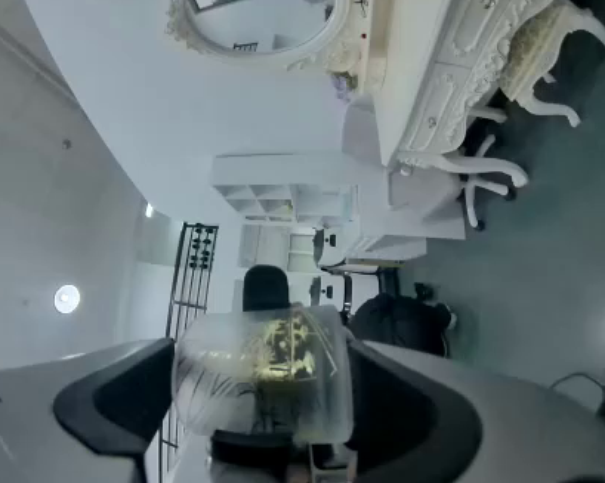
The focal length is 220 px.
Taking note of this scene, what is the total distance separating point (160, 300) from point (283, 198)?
11.407 feet

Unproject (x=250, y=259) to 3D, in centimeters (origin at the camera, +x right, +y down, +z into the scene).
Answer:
(-83.3, 29.3, 354.9)

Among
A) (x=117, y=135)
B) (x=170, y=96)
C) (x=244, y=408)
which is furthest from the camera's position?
(x=117, y=135)

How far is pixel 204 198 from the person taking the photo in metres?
2.46

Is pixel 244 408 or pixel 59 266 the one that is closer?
pixel 244 408

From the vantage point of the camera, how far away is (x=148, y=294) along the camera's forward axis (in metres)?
3.67

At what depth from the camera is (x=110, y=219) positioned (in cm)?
329.4

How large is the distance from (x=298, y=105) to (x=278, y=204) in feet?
3.36

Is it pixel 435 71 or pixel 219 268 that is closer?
pixel 435 71

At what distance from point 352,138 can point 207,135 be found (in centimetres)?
96.1

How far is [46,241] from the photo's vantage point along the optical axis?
215.6 cm

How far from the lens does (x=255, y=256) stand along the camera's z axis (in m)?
3.56

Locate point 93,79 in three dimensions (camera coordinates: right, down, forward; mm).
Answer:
(-1108, -931, 722)

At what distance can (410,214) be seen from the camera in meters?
1.41

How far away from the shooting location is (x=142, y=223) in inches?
152.63

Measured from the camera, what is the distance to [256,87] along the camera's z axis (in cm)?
98.5

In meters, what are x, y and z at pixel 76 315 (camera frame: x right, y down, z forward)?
(-3.880, 1.377, 2.573)

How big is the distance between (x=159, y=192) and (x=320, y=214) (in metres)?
1.95

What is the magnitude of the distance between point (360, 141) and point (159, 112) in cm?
127.4

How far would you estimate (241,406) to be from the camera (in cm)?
8.6

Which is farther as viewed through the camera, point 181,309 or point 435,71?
point 181,309

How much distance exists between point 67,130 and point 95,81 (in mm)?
3530

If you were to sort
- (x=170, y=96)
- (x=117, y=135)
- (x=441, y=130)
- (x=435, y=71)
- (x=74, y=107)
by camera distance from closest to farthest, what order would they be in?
1. (x=435, y=71)
2. (x=441, y=130)
3. (x=170, y=96)
4. (x=117, y=135)
5. (x=74, y=107)
